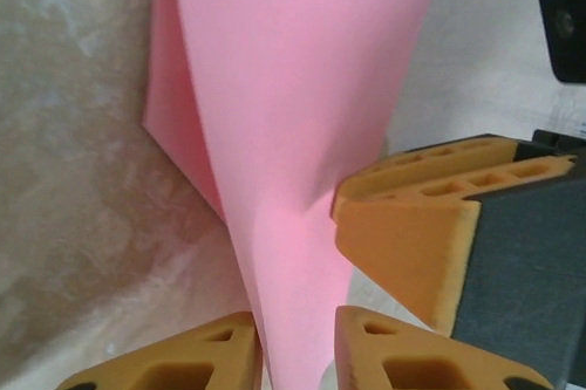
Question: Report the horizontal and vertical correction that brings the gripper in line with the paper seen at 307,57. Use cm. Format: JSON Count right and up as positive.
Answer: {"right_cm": 0.3, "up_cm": 4.4}

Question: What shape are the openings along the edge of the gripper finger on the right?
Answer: Elongated, rounded slots

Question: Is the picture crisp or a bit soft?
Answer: A bit soft and blurry

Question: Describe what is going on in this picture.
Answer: A thin, folded pink sheet stretches down the middle of the view, passing between orange gripper fingers at the bottom. Another orange finger on a dark mount touches the sheet from the right. Behind it are a mottled tan-brown surface and a paler area.

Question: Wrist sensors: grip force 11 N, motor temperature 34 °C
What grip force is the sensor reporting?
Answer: The sensor reports a grip force of 11 N.

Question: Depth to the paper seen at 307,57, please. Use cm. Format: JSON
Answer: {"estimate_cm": 11.8}

